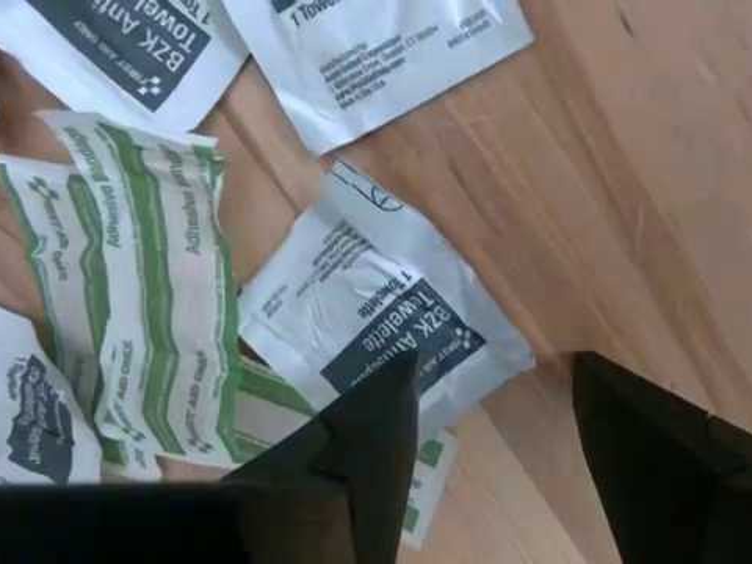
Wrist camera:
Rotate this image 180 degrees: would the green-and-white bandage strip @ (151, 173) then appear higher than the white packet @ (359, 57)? yes
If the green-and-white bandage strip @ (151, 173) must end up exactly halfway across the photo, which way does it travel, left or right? right
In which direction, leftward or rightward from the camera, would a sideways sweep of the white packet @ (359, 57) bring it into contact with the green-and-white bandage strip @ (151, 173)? leftward
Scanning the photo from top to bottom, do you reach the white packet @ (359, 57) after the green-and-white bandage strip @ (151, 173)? no
